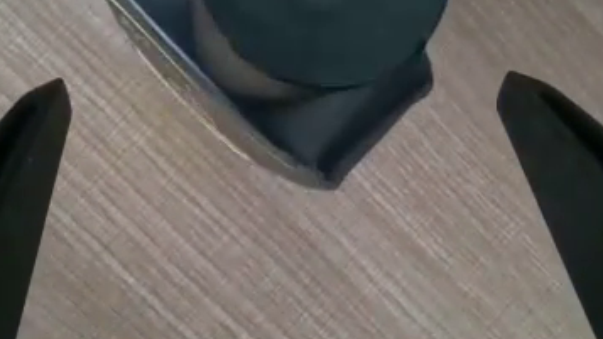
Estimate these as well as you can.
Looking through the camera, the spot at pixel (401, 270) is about 0.214 m away.
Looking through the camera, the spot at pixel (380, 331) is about 0.213 m away.
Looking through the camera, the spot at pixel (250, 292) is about 0.200 m away.
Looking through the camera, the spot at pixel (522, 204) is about 0.226 m away.
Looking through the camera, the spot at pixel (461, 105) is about 0.217 m away.
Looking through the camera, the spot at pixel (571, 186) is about 0.102 m away.
